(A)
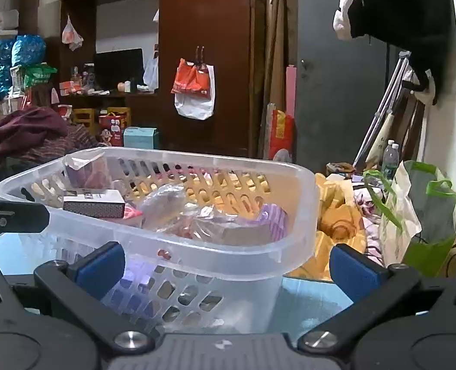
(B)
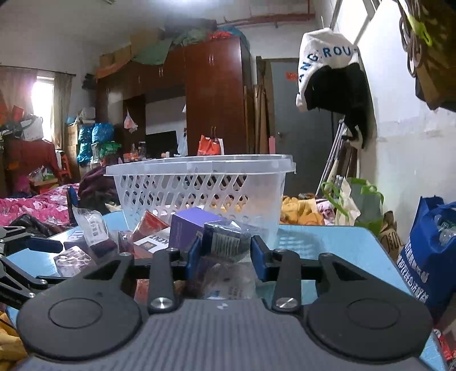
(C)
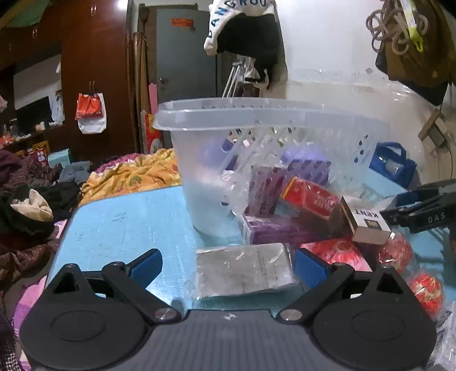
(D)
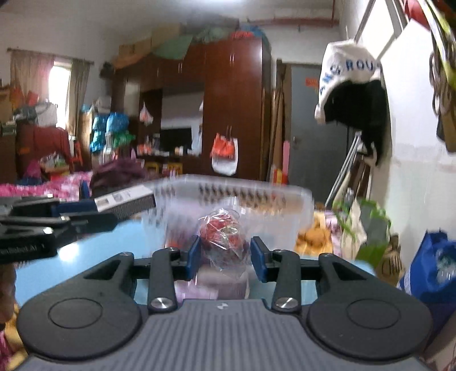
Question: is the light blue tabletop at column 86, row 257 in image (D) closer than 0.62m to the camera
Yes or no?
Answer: yes

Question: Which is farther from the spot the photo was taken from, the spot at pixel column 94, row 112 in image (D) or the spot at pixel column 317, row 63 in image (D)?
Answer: spot at pixel column 94, row 112 in image (D)

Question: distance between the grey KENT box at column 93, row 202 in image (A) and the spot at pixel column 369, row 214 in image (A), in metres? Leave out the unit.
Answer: 0.94

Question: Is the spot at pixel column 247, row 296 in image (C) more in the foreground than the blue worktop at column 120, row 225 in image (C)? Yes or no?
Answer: yes

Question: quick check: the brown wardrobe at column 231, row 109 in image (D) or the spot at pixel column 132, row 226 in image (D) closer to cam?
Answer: spot at pixel column 132, row 226 in image (D)

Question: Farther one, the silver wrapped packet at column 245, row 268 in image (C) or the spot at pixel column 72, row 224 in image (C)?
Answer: spot at pixel column 72, row 224 in image (C)

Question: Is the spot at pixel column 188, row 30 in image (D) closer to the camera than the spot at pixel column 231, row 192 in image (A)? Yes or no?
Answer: no

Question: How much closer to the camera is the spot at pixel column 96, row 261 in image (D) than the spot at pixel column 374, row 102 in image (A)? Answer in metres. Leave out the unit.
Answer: 2.08

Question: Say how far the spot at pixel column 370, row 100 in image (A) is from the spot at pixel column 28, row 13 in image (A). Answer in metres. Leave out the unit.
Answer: 3.61

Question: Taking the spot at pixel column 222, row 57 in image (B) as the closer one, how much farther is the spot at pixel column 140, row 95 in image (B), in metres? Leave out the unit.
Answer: 0.51

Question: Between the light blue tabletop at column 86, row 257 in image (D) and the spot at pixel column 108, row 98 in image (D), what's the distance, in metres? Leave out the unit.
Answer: 3.86

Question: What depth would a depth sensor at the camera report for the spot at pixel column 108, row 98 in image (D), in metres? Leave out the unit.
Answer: 3.20

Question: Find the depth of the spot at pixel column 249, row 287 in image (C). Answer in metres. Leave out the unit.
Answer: 0.14

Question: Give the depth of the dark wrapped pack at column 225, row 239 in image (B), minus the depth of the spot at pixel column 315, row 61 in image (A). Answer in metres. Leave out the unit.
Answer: -2.29

